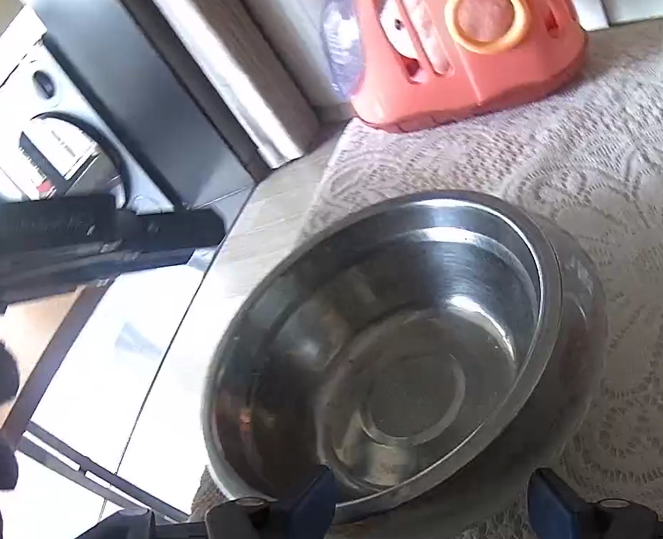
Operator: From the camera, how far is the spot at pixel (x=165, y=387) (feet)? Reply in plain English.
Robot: It's about 3.8 ft away.
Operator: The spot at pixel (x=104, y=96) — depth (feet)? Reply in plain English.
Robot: It's 4.9 ft away.
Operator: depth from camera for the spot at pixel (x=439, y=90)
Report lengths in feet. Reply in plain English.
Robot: Approximately 1.3 ft.
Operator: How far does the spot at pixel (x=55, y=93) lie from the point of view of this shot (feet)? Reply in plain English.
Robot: About 4.9 ft.
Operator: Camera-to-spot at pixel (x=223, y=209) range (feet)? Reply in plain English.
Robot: The camera is 5.3 ft from the spot at pixel (x=223, y=209).
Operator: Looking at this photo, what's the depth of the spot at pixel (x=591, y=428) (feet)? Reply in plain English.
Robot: Roughly 0.6 ft from the viewpoint.
